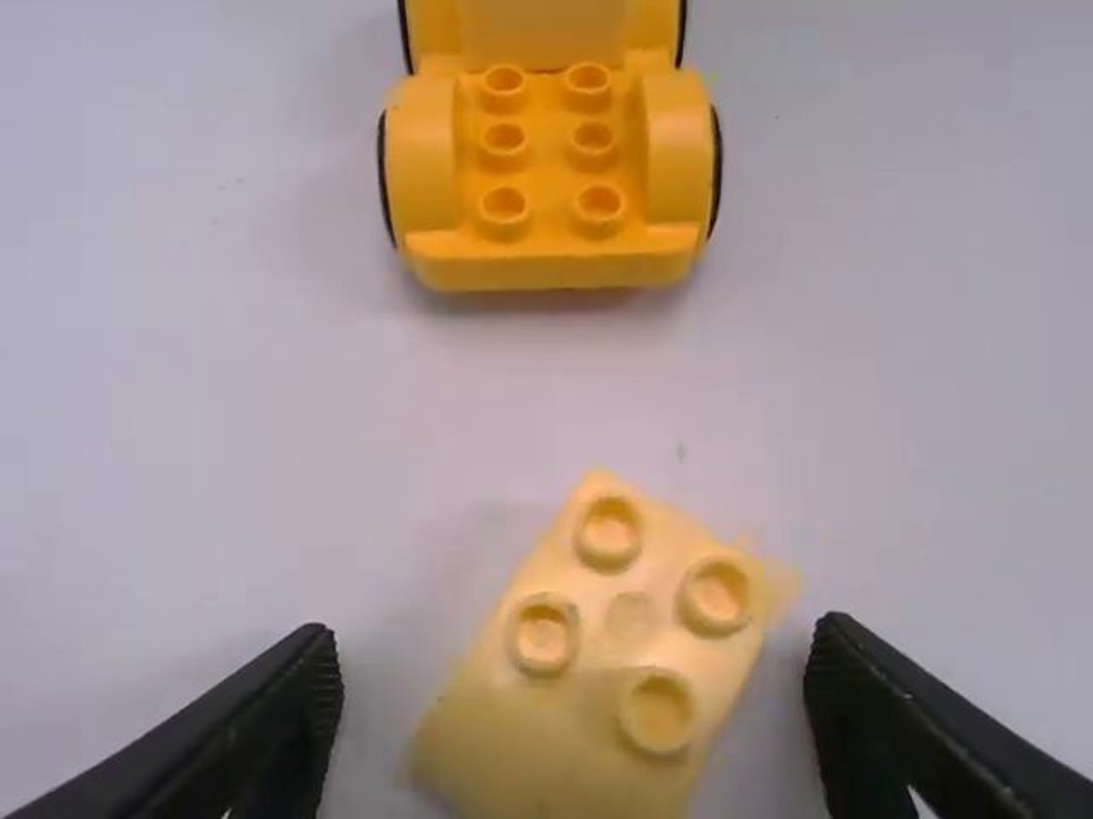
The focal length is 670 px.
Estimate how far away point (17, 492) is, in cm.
11.5
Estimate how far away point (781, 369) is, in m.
0.127
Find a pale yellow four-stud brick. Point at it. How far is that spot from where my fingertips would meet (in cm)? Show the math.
Where the fingertips would meet: pixel (564, 657), depth: about 9.5 cm
Pale yellow four-stud brick: pixel (624, 623), depth: about 8.7 cm
Ahead = object depth - fingertip depth = 8.7 - 9.5 = -0.8 cm
Right of the fingertips: about 0.8 cm
Down from the fingertips: about -0.7 cm
Distance = sqrt(ahead^2 + right^2 + down^2) = sqrt((-0.8)^2 + 0.8^2 + (-0.7)^2) = 1.3 cm
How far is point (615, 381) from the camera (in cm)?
12.6
